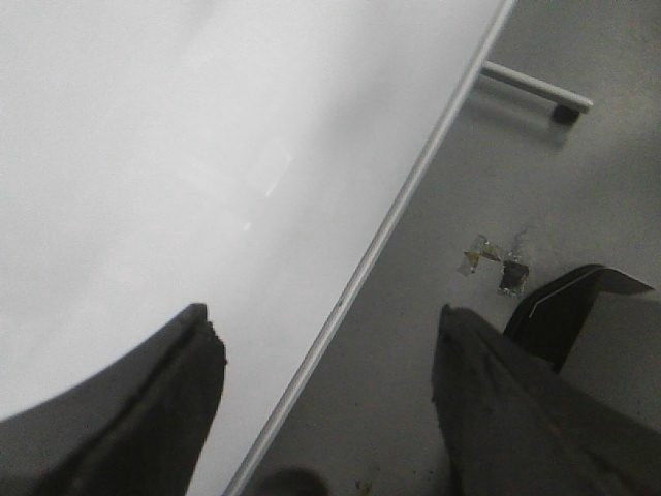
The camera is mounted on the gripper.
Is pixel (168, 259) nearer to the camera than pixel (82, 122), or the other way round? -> pixel (82, 122)
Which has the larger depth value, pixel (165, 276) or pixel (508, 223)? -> pixel (508, 223)
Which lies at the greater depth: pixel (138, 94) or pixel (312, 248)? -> pixel (312, 248)
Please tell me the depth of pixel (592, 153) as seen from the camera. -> around 1.157 m
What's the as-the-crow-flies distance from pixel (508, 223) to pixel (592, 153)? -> around 0.251 m
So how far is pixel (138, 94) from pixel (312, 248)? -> around 0.182 m
